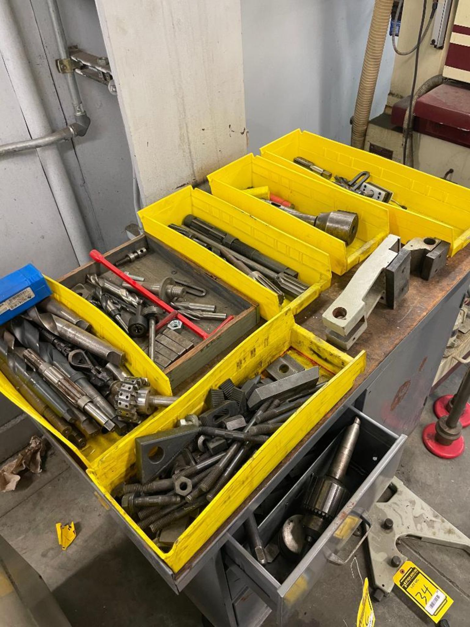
Question: Please tell me the depth of the clamping block at (366, 294) as seen from the camera. In cm, please. Roughly is fine.
Answer: 96 cm

Question: how wide would u say the yellow plastic bin at (267, 453) is
In cm, please. Roughly is fine.
Answer: 16 cm

Question: I want to know how far the yellow plastic bin at (267, 453) is from the camera. In cm, please. Roughly is fine.
Answer: 81 cm

Question: Would the clamping block at (366, 294) make it through a 12 cm-wide passage?
Answer: yes

